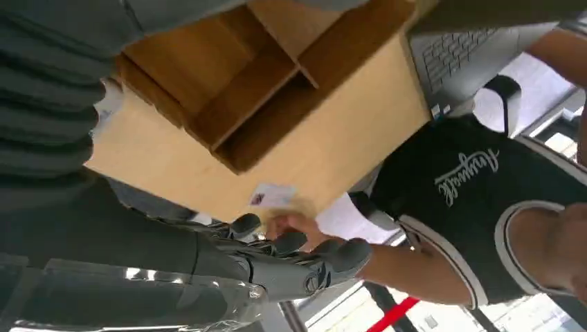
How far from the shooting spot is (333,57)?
24.7 cm

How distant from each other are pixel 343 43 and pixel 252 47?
0.257ft

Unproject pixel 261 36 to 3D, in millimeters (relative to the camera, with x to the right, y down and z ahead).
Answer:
(-28, -113, 255)

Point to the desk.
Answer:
[333,145]

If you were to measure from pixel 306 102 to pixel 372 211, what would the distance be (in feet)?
2.567

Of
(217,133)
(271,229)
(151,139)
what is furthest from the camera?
(271,229)

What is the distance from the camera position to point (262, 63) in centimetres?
25.3

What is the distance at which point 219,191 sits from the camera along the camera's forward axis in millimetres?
463

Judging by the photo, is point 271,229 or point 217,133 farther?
point 271,229

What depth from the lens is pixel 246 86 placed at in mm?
251

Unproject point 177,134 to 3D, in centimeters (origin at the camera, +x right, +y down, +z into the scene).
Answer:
(-14.2, -4.1, 36.4)

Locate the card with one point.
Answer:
(272, 196)

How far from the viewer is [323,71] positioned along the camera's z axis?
24.6 cm

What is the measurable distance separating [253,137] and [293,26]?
102mm

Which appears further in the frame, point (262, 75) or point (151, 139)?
point (151, 139)

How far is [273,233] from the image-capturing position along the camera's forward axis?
1.895 feet

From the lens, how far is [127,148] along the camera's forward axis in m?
0.342

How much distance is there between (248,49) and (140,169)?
0.214 m

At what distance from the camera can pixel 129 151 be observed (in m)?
0.346
